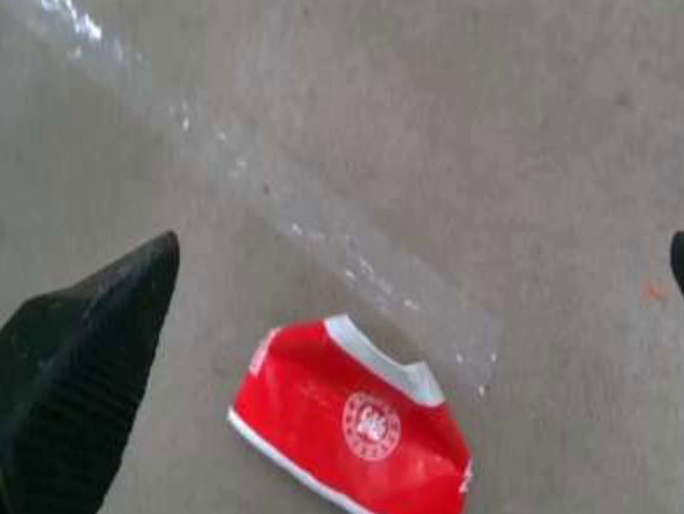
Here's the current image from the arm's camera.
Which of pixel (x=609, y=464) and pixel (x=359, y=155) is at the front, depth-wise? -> pixel (x=609, y=464)
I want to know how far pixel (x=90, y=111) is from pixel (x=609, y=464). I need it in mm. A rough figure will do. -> 476
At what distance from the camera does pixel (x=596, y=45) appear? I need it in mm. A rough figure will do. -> 541
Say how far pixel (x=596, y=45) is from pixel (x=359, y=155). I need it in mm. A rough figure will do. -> 260
